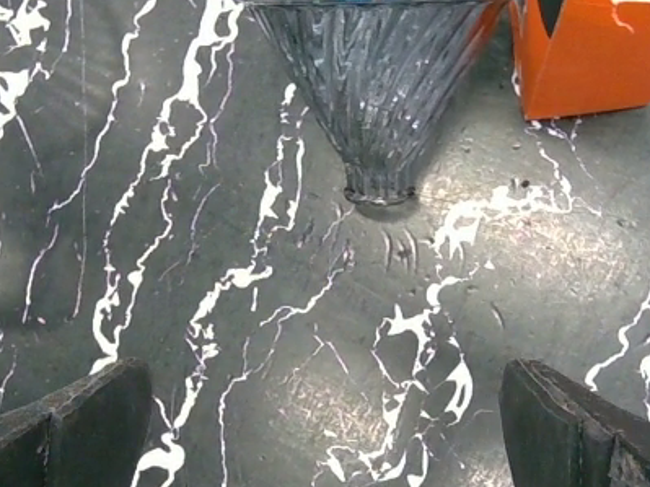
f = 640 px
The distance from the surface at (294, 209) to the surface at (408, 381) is 3.9 inches.
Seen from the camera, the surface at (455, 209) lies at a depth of 11.6 inches.
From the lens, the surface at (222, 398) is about 12.3 inches away.
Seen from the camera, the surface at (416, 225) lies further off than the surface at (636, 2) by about 5.0 inches.
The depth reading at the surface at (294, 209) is 12.3 inches.
